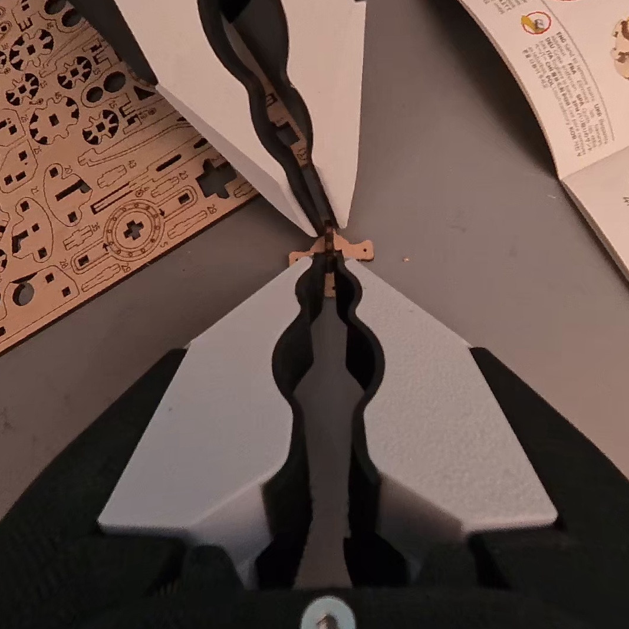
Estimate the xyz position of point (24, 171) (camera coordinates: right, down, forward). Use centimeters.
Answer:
(-11.9, -5.9, 20.0)

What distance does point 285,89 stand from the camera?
0.183m

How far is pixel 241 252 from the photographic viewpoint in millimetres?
173

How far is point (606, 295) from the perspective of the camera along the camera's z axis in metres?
0.142

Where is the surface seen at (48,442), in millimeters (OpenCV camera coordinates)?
(-93, 45, 174)

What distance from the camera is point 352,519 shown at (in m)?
0.143

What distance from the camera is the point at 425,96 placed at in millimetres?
170

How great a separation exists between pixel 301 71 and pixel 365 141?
5.1 centimetres

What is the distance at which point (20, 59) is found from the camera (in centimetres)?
21.4

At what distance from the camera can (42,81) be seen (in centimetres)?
20.9

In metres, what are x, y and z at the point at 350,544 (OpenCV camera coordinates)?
(0.011, 0.068, 0.144)

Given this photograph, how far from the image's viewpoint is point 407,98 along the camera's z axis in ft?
0.561

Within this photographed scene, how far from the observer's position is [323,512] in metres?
0.148

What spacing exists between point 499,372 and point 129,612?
68mm
